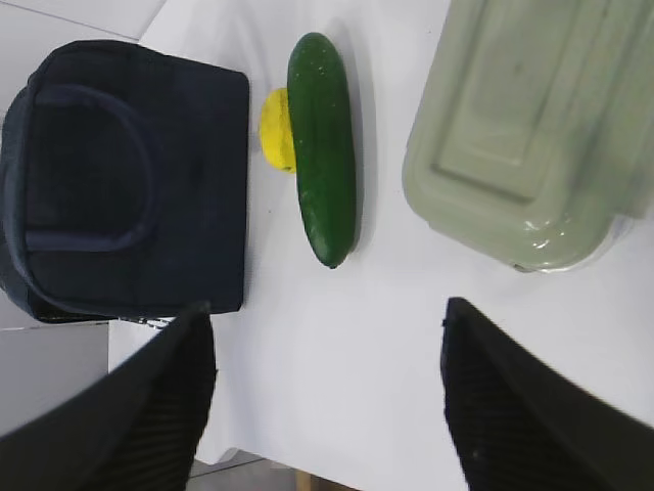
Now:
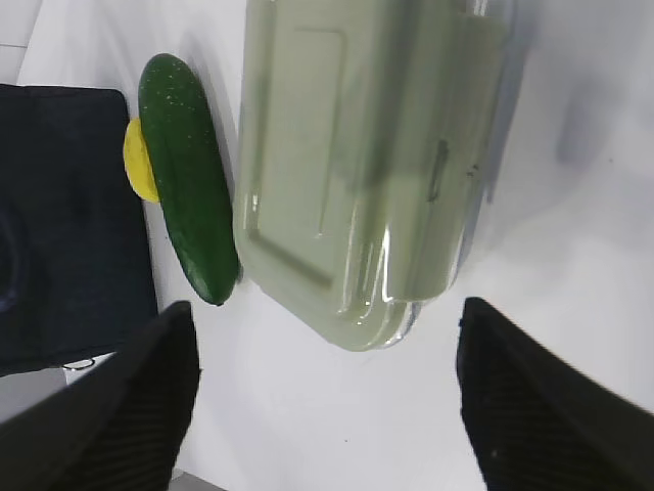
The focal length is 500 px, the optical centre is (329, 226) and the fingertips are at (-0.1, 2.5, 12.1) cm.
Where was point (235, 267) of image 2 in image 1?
[351, 236]
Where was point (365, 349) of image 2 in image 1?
[558, 265]
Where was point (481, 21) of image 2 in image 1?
out of view
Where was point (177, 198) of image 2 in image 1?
[314, 159]
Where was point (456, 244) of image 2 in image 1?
out of view
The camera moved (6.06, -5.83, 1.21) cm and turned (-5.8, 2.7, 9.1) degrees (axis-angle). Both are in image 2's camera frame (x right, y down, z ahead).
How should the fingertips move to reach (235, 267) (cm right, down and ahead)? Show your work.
Match in image 1: (351, 236)
Lens distortion: small
With the camera's turn undone = (351, 236) rotated by (5.8, -2.7, -9.1) degrees = (325, 184)
Parallax in x = 325 − 235 = 90 px
Pixels from centre = 325 − 329 = -4 px
Depth = (focal length × move right − pixels from centre × move ahead) ÷ parallax = (500 × 6.06 − (-4) × 1.21) ÷ 90 = (3030 − (-4.84)) ÷ 90 = 3034.84 ÷ 90 = 33.7 cm
Right of the camera = (x − centre x) × depth ÷ focal length = (235 − 329) × 33.7 ÷ 500 = -6.3 cm
Down from the camera = (y − centre y) × depth ÷ focal length = (267 − 226) × 33.7 ÷ 500 = 2.8 cm
From the fingertips = (right, down, depth) − fingertips = (-6.3, 2.8, 33.7) − (-0.1, 2.5, 12.1) = (-6.2, 0.3, 21.6) cm
Would closing now pinch that exact spot? no
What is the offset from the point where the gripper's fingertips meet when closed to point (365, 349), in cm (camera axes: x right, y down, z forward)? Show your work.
Match in image 1: (558, 265)
Lens distortion: small
With the camera's turn undone = (558, 265) rotated by (5.8, -2.7, -9.1) degrees = (530, 180)
Parallax in y = 180 − 349 = -169 px
Pixels from centre = 180 − 226 = -46 px
Depth = (focal length × move down − pixels from centre × move ahead) ÷ parallax = (500 × (-5.83) − (-46) × 1.21) ÷ (-169) = (-2915 − (-55.66)) ÷ (-169) = -2859.34 ÷ (-169) = 16.9 cm
Right of the camera = (x − centre x) × depth ÷ focal length = (365 − 329) × 16.9 ÷ 500 = 1.2 cm
Down from the camera = (y − centre y) × depth ÷ focal length = (349 − 226) × 16.9 ÷ 500 = 4.2 cm
From the fingertips = (right, down, depth) − fingertips = (1.2, 4.2, 16.9) − (-0.1, 2.5, 12.1) = (1.3, 1.7, 4.8) cm
Would closing now pinch that exact spot? no
